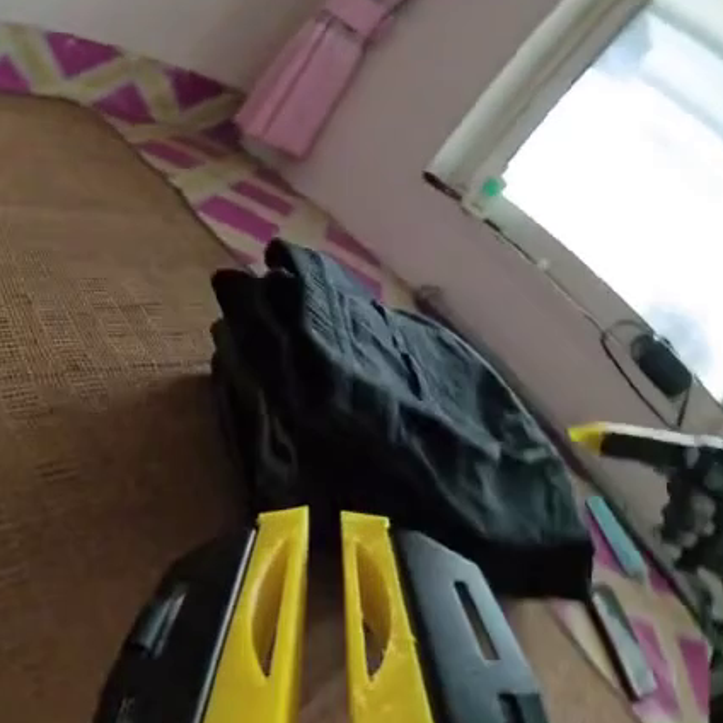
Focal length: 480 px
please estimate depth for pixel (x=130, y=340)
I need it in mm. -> 485
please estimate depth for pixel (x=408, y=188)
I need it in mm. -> 1430
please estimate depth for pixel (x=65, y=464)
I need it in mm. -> 318
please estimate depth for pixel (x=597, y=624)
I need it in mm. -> 581
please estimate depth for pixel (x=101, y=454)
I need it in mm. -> 345
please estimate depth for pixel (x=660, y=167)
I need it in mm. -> 1205
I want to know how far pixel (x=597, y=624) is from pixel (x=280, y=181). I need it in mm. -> 1519
